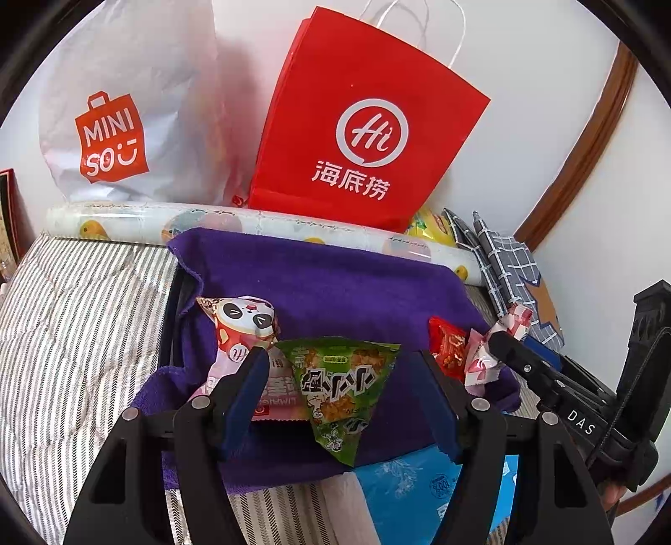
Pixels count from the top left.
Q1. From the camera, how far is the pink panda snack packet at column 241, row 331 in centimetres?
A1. 13.8

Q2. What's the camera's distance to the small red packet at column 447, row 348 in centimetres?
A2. 24.8

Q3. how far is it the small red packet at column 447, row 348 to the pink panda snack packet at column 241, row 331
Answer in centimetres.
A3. 20.4

